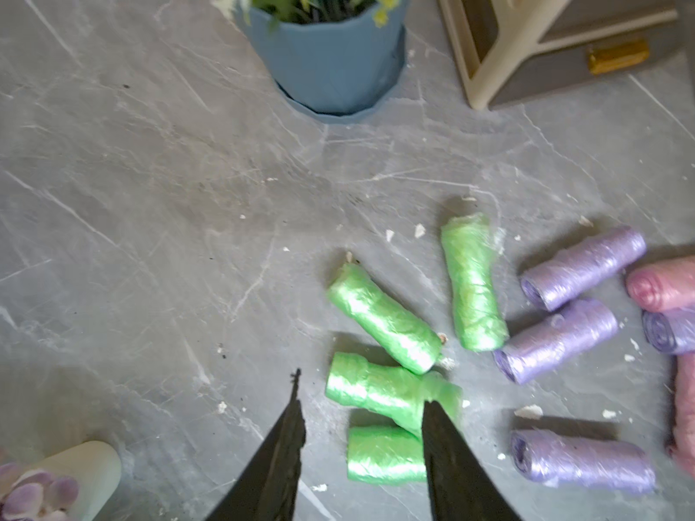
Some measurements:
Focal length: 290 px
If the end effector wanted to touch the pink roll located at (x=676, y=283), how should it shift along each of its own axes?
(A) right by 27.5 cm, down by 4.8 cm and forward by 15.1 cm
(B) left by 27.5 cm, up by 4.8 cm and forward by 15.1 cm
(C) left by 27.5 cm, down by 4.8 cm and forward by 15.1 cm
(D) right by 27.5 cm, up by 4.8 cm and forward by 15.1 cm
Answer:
A
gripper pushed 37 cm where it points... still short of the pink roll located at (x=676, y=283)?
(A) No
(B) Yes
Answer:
A
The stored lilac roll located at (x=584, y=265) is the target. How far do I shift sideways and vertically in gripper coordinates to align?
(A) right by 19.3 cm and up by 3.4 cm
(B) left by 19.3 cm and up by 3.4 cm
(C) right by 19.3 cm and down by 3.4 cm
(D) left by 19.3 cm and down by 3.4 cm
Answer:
C
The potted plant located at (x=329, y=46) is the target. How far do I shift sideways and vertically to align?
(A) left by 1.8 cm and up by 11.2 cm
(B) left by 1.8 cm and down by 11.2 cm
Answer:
A
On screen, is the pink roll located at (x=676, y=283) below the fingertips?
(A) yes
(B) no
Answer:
B
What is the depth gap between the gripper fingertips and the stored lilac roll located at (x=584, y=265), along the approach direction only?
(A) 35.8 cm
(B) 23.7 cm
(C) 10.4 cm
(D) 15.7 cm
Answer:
D
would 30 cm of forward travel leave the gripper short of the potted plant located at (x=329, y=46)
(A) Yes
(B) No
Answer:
B
